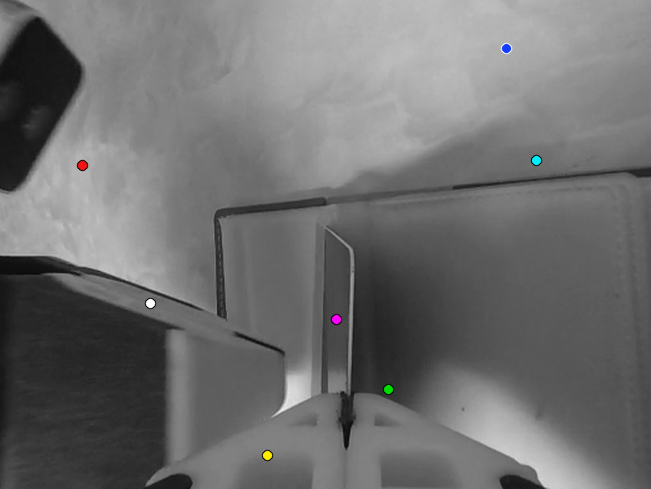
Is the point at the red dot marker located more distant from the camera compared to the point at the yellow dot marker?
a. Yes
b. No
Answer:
a.
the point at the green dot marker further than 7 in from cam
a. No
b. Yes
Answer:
a.
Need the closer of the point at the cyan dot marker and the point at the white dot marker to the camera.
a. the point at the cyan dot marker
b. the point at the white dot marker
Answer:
a.
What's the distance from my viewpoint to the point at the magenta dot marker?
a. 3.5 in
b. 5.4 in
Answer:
b.
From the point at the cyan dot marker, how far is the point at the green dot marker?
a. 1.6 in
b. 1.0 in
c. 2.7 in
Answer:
c.
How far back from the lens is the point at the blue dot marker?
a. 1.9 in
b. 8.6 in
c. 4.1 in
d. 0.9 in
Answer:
c.
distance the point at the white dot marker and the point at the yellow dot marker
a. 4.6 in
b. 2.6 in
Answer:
b.
